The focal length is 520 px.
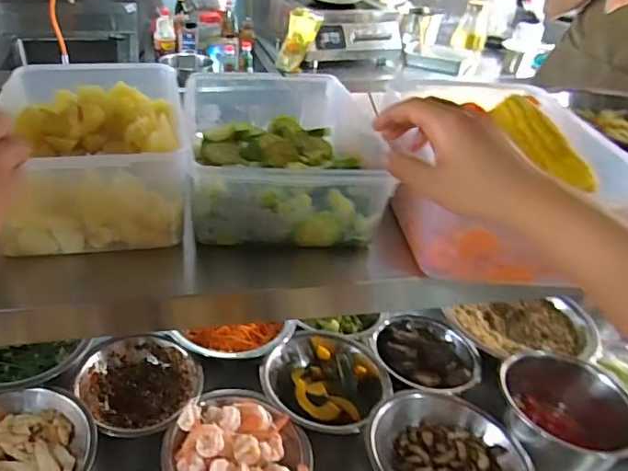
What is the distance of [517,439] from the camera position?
0.677 meters

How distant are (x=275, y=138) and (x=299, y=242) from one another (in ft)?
0.529

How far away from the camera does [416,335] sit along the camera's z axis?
0.803 meters

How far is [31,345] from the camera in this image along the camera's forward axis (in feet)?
2.247

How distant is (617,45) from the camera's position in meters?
1.415

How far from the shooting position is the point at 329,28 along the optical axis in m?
1.910

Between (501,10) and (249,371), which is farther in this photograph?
(501,10)

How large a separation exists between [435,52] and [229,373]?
5.712ft

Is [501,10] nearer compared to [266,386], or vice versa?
[266,386]

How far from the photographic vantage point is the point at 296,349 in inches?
28.95

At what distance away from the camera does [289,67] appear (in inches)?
72.71

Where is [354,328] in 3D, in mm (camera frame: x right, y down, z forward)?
(57, 145, 827)

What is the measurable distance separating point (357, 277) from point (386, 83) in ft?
5.275

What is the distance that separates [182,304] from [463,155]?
0.554 meters

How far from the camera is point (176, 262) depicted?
0.519 m

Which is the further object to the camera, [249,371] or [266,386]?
[249,371]

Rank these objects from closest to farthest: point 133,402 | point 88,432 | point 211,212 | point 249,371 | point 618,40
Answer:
point 211,212 < point 88,432 < point 133,402 < point 249,371 < point 618,40

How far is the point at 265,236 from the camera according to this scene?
19.44 inches

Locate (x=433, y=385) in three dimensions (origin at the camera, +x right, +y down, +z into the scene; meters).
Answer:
(0.161, 0.212, 0.768)

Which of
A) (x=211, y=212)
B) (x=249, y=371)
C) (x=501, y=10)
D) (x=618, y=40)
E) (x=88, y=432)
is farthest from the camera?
(x=501, y=10)

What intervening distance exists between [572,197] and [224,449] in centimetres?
44.1

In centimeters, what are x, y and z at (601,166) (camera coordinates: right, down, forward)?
(26.6, -6.4, 55.3)

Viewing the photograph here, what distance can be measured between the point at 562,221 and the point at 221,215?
0.869 feet
